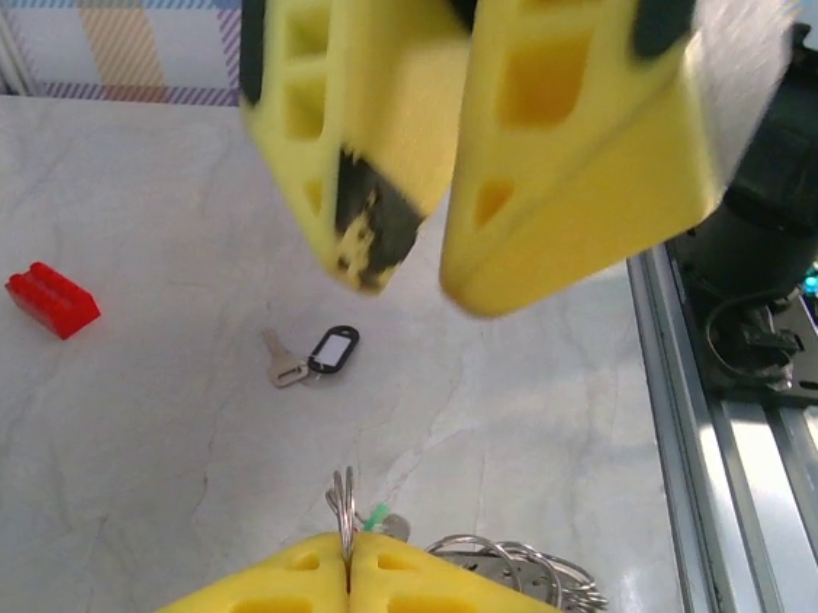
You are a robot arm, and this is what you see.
Q1. Picture this frame reflected across its vertical center line. On which side of the small silver metal key near <286, 369>, left or right, does the red block near <41, 291> land?
A1. Right

Q2. From the camera's view, a person staring at the small silver metal key near <286, 369> hears 'look at the red block near <41, 291>'. Which way do they turn, left or right?
A2. Left

